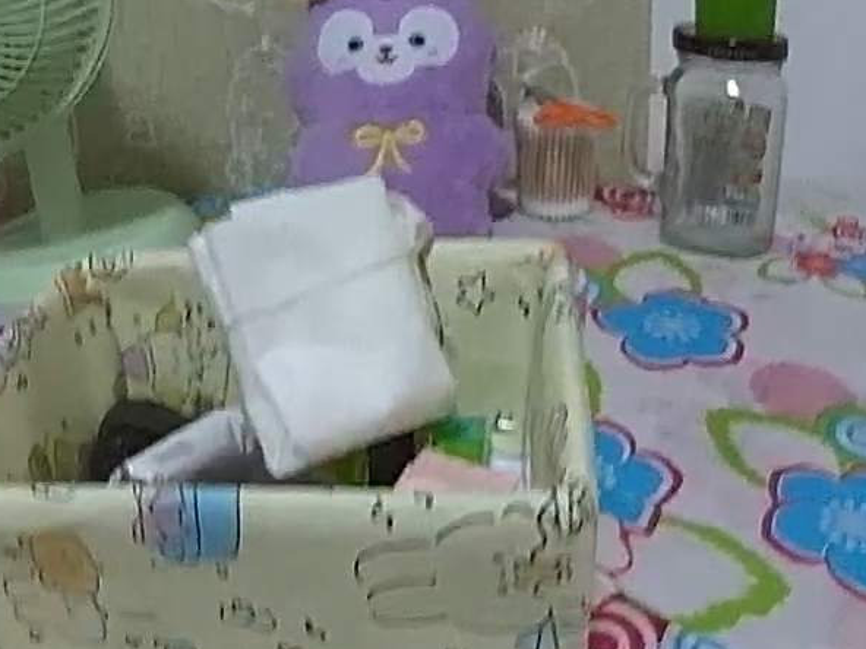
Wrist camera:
(1) Imagine the robot picked up the white cloth at x=315, y=285 and placed it at the purple plush toy at x=388, y=73. Would it have moved the object closer to the camera or farther from the camera?
Solution: Farther
(2) Going from the white cloth at x=315, y=285 to the pale yellow fabric basket at x=363, y=614, what are the camera-frame left/right, up/down and forward/back distances?
Solution: Right by 0.022 metres, then down by 0.094 metres, then back by 0.066 metres
(3) To get the purple plush toy at x=388, y=73 to the pale yellow fabric basket at x=363, y=614, which way does it have to go in the frame: down or up?
Solution: Down
(4) Would the robot find the white cloth at x=315, y=285 too wide for its fingers, which open to 0.098 metres? Answer yes or no.
Solution: No
